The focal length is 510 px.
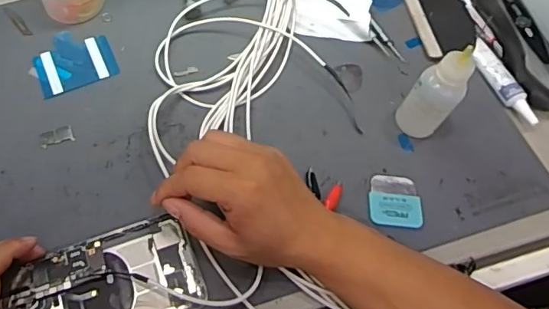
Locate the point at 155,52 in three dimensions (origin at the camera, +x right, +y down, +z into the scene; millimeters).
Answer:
(-115, -98, 469)

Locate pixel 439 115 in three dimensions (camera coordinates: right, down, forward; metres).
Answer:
(0.129, -0.034, 0.439)

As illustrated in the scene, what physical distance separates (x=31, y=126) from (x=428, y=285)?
0.339m

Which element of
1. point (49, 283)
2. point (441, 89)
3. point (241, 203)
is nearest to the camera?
point (241, 203)

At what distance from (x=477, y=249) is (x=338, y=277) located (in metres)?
0.135

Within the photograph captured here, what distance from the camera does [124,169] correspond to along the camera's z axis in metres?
0.425

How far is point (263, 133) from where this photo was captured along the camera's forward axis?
45.1 centimetres

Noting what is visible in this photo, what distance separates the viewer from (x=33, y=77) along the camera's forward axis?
1.463 ft

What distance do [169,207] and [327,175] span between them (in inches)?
5.82

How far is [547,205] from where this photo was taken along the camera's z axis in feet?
1.514

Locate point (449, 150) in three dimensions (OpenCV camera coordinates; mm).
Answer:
(146, -6, 472)

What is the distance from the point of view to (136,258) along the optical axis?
39.4cm

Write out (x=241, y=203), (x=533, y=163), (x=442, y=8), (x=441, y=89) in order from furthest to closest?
(x=442, y=8), (x=533, y=163), (x=441, y=89), (x=241, y=203)

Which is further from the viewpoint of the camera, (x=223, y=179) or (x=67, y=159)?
(x=67, y=159)

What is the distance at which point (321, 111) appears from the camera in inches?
18.56

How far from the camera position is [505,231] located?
44.8 cm

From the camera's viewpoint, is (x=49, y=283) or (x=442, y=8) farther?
(x=442, y=8)

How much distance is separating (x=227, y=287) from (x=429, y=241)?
162 millimetres

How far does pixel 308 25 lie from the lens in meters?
0.508

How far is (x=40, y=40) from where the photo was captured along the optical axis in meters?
0.464

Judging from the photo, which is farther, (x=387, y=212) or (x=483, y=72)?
(x=483, y=72)

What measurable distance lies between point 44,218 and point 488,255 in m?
0.354

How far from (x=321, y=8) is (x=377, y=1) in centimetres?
5.9
